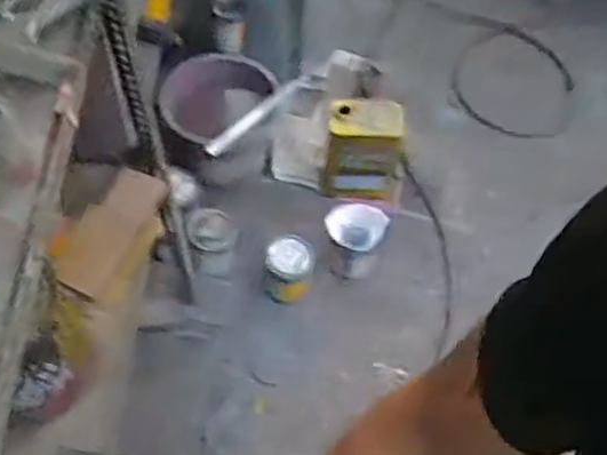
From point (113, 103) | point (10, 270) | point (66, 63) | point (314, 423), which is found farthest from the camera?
point (314, 423)

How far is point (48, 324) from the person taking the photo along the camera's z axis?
2.725 feet

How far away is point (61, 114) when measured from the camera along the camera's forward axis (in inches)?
27.70

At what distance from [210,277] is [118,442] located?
1.209ft

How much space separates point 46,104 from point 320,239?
82.6 cm

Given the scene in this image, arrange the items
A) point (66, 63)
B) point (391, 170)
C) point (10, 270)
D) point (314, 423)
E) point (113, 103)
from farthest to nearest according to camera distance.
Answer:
1. point (391, 170)
2. point (314, 423)
3. point (113, 103)
4. point (66, 63)
5. point (10, 270)

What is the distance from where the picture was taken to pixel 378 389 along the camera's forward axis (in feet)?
4.88

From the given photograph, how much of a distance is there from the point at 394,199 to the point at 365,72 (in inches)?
17.51

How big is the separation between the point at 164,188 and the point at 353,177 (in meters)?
0.59

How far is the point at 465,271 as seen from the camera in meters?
1.61

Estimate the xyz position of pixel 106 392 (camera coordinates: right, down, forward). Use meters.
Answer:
(-0.356, 0.299, 1.316)

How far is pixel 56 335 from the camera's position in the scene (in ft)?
2.77

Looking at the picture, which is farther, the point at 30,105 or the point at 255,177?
the point at 255,177

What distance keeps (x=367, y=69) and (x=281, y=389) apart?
0.89 meters

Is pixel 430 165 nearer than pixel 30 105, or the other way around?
pixel 30 105

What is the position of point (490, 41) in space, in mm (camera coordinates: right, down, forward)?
(471, -467, 1830)

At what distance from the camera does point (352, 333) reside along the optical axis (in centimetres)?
151.1

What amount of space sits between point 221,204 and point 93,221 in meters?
0.55

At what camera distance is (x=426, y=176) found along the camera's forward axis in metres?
1.64

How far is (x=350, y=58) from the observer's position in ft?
6.05

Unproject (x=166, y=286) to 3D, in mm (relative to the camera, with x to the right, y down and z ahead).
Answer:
(-257, 110, 1363)

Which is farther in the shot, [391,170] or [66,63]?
[391,170]

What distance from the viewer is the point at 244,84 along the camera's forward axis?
1713 millimetres
